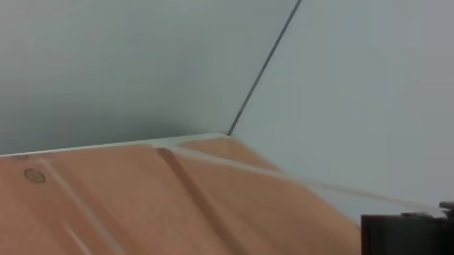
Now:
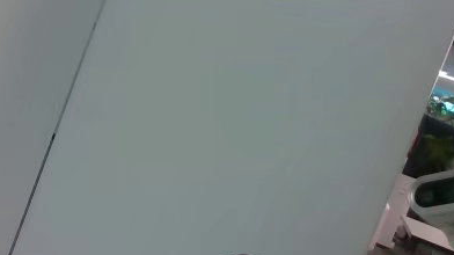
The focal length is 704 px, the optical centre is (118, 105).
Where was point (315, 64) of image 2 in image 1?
out of view
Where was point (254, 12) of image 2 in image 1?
out of view
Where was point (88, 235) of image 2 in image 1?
[340, 85]
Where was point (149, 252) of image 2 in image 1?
[411, 110]
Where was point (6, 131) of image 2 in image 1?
out of view
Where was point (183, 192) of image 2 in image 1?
out of view
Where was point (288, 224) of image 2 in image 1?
out of view
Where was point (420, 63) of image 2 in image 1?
out of view
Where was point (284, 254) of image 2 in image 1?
out of view
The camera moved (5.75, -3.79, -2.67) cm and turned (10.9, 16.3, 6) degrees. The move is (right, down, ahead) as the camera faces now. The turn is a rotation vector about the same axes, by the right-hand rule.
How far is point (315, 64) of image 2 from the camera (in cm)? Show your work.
Match in image 1: out of view, so can't triangulate
Depth ≈ 74.8 cm
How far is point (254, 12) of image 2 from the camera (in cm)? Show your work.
Match in image 1: out of view, so can't triangulate
Depth ≈ 77.7 cm
